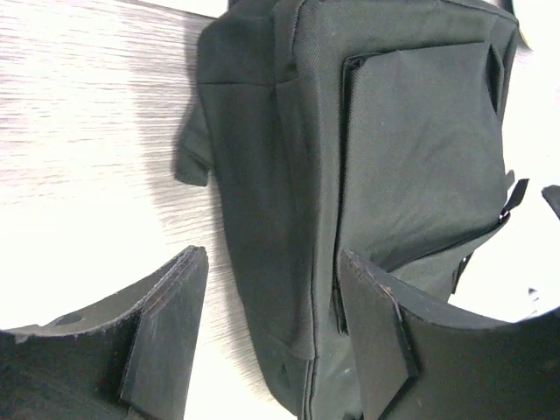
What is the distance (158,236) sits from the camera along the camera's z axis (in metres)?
0.252

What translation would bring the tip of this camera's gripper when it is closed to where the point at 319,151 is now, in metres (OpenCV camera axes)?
(0.023, -0.049, 0.027)

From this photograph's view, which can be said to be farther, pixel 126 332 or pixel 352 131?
pixel 352 131

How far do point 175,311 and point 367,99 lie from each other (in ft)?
0.503

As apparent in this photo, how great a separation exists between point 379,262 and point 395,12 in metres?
0.162

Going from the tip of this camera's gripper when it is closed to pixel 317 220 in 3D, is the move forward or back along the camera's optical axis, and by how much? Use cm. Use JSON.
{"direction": "forward", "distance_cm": 3.7}

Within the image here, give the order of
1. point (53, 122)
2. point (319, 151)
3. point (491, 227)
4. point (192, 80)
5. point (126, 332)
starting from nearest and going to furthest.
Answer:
point (126, 332) < point (319, 151) < point (53, 122) < point (192, 80) < point (491, 227)

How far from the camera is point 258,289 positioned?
25.2 centimetres

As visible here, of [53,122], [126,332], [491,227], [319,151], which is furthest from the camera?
[491,227]

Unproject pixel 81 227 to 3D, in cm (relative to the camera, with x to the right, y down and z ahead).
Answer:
(-13.0, 1.0, 22.2)

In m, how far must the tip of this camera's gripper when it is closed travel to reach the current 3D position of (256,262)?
0.099

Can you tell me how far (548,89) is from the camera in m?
0.593

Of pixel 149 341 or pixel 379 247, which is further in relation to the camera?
pixel 379 247

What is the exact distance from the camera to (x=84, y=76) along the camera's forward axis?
20.8 cm

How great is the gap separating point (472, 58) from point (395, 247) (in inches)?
6.52

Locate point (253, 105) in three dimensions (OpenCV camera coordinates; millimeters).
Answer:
(-17, -64, 207)

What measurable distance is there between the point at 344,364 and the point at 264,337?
0.065 meters

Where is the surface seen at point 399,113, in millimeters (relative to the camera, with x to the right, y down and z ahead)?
(77, -64, 222)

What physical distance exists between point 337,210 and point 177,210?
0.125 m

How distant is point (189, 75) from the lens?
0.243 meters

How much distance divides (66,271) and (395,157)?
230mm

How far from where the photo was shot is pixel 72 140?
210 mm

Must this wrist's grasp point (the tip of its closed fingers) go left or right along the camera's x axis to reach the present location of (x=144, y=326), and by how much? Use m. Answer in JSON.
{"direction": "left", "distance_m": 0.026}

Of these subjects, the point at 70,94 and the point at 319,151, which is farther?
the point at 70,94

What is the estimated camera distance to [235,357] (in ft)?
1.023

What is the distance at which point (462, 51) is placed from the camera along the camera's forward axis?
0.864 feet

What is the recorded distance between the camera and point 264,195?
22.0 centimetres
